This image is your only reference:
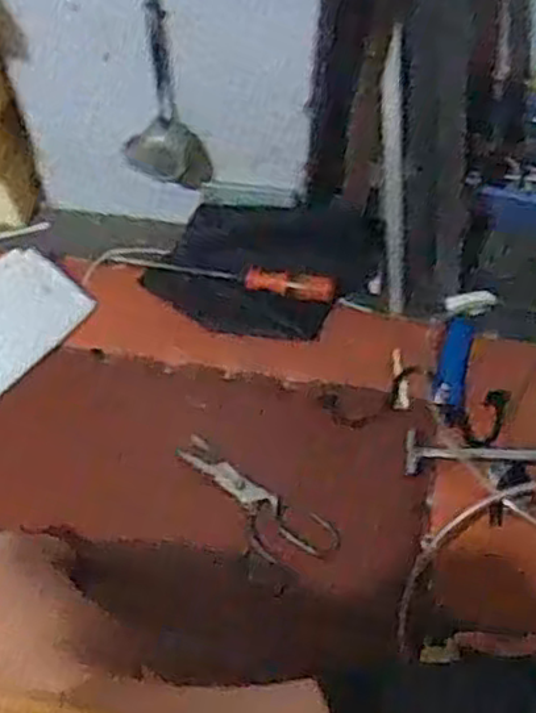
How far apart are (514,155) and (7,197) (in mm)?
643

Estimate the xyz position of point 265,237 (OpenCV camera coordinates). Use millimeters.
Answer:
(-3, -137, 1051)

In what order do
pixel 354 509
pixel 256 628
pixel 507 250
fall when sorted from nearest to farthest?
1. pixel 256 628
2. pixel 354 509
3. pixel 507 250

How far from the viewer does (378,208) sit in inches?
41.23

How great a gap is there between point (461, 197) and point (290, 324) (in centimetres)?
27.0

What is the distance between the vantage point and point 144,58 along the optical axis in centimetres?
91.1

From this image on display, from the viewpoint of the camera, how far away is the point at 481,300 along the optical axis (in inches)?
41.57

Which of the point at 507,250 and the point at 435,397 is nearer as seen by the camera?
the point at 435,397

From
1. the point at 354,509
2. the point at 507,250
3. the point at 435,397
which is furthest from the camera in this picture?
the point at 507,250

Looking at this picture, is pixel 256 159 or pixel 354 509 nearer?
pixel 354 509

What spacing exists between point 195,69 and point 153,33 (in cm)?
5.5

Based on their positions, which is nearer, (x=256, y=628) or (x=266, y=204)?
(x=256, y=628)

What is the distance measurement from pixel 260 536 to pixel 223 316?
29.2 centimetres

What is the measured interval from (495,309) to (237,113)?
0.379 m

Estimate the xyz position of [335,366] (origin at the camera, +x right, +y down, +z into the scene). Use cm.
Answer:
(7.9, 1.5, 100.3)

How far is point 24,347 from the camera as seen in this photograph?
970 millimetres

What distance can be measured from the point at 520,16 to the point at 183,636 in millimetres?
837

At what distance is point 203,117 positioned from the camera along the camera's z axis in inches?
38.24

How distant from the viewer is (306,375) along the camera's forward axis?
0.991 metres

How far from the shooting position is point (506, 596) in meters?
0.792

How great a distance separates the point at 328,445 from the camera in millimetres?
931

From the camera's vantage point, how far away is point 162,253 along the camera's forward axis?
1066 mm

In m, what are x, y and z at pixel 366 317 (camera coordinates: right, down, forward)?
(0.119, -0.043, 1.043)
